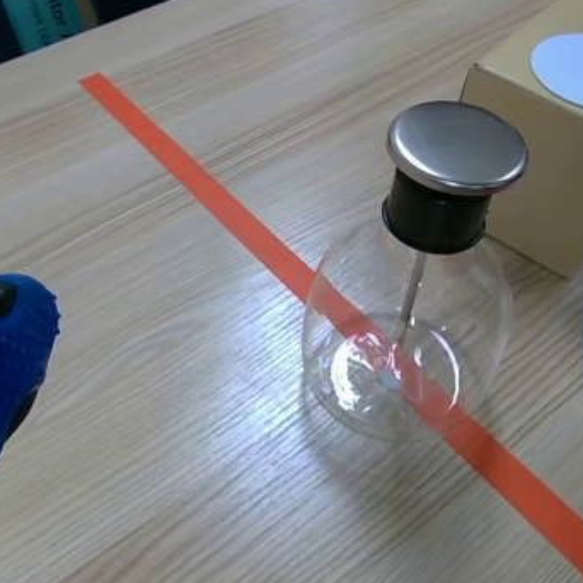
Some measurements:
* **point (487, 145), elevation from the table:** 153 mm.
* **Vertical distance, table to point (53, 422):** 0 mm.
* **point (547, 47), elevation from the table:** 105 mm.
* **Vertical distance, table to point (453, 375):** 47 mm.
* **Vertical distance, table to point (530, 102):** 94 mm.
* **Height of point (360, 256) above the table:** 88 mm.
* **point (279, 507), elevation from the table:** 0 mm.
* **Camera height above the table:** 306 mm.
